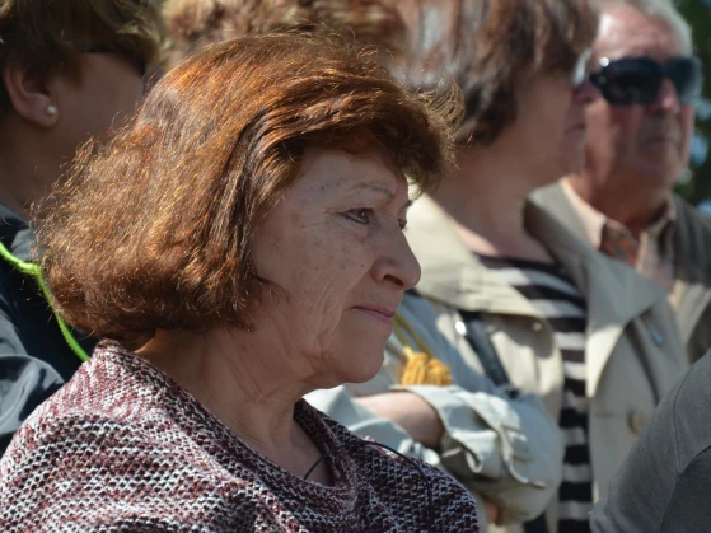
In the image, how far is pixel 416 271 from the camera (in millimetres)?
4123

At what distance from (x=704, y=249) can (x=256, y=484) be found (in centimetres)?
575

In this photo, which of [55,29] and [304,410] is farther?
[55,29]

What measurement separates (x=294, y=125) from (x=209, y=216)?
0.18 meters

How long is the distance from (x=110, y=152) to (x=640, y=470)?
954 mm

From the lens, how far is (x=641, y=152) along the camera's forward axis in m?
9.68

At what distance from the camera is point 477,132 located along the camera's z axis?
7378 mm

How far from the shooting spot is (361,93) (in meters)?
4.01

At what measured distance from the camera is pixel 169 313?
3914 millimetres

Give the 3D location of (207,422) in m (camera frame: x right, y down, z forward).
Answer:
(-0.20, 0.21, 3.77)

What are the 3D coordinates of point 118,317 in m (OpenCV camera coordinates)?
(-0.34, 0.07, 3.94)

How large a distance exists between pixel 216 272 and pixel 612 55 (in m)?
5.77

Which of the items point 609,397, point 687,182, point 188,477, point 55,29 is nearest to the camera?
point 188,477

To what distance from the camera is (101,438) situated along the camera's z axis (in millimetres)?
3536

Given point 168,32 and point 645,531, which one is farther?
point 168,32

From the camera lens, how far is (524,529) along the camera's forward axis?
21.7 feet

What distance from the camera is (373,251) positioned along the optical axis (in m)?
4.03

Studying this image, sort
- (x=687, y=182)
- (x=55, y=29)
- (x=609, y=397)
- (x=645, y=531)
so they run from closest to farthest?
(x=645, y=531) < (x=55, y=29) < (x=609, y=397) < (x=687, y=182)

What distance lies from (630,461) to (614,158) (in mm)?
5359

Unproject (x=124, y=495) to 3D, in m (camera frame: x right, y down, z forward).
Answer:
(-0.29, 0.29, 3.49)

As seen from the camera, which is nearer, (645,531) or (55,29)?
(645,531)

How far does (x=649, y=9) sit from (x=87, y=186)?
18.6ft

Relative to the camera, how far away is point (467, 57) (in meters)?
7.40
